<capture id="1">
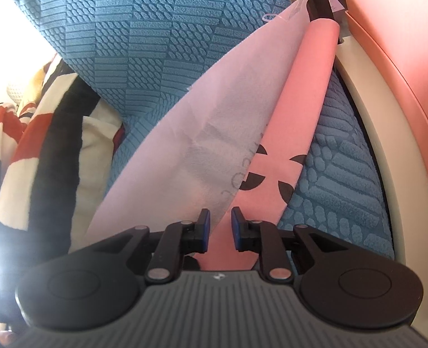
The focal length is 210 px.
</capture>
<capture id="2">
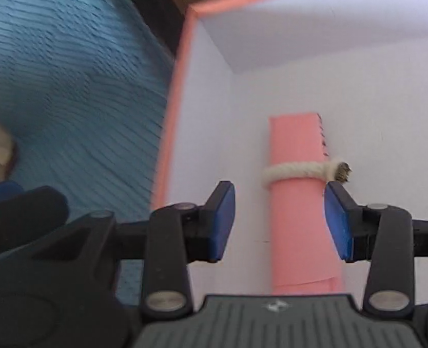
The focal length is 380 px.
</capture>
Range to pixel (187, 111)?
0.331m
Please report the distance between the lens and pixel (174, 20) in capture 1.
0.215m
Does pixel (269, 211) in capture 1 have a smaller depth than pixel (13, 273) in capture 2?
No
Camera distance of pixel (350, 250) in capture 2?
0.097m
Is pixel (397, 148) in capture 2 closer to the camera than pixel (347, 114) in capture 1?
No
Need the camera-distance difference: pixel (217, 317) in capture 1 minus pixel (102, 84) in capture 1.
-0.264m
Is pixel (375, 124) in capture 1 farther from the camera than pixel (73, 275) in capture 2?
Yes
